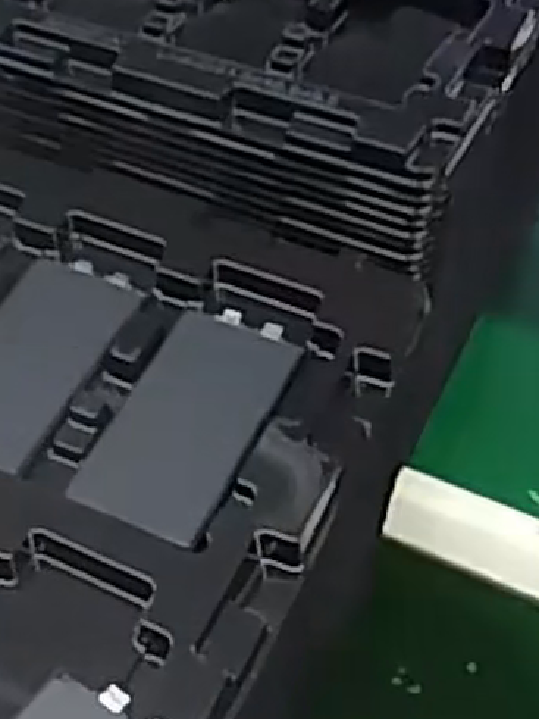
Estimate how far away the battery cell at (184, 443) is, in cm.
35.7
